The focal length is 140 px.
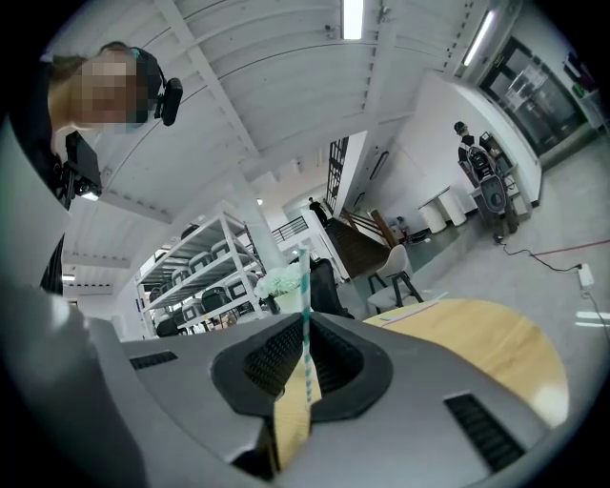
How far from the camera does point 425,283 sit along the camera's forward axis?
144.2cm

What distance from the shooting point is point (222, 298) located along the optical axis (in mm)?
1396

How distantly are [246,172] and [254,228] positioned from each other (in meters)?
0.944

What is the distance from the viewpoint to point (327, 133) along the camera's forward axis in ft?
6.502

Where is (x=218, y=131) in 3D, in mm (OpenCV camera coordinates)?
(-1104, -1404, 1372)

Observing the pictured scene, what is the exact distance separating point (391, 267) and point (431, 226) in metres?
2.535

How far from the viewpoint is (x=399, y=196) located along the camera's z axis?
12.438 feet

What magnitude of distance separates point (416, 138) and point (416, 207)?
178.5cm

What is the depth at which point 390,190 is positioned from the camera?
4.054m

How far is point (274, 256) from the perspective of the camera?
5.566ft

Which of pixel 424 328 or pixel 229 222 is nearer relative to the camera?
pixel 424 328

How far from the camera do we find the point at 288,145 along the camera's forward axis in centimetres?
199.7

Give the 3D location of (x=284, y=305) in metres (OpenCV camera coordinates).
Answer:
(-0.053, 0.148, 0.322)

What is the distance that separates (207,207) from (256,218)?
1.096 metres

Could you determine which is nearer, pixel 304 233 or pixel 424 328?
pixel 424 328

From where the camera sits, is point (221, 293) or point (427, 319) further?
point (221, 293)

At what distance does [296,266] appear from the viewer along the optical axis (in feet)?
1.076

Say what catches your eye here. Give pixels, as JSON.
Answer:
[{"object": "teal-and-white striped straw", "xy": [303, 285]}]
